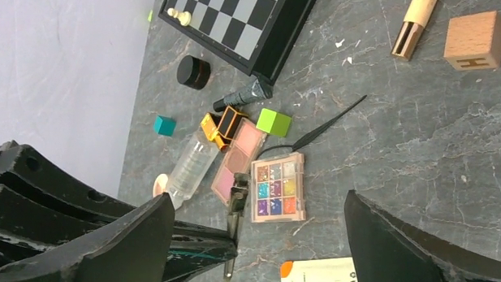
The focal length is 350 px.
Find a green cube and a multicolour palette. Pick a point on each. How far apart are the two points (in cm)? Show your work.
Green cube: pixel (274, 122), depth ~ 38.2 cm
Multicolour palette: pixel (277, 172), depth ~ 38.5 cm
Gap across the image ~ 5.5 cm
Depth gap = 38.5 - 38.2 = 0.3 cm
Distance = sqrt(gap across the image**2 + depth gap**2) = sqrt(5.5**2 + 0.3**2) = 5.5 cm
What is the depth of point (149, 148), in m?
0.644
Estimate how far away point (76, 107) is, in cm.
72.7
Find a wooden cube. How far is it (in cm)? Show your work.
Location: (475, 38)
Edges: (473, 14), (476, 68)
Size in the image = sqrt((476 - 473)**2 + (68 - 14)**2) = 54 px
Actual size ~ 3.7 cm
Depth = focal length * actual size / size in the image = 350 * 3.7 / 54 = 24.0 cm
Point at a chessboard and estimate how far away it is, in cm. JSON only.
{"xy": [248, 2], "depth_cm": 42.4}
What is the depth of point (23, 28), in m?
0.654
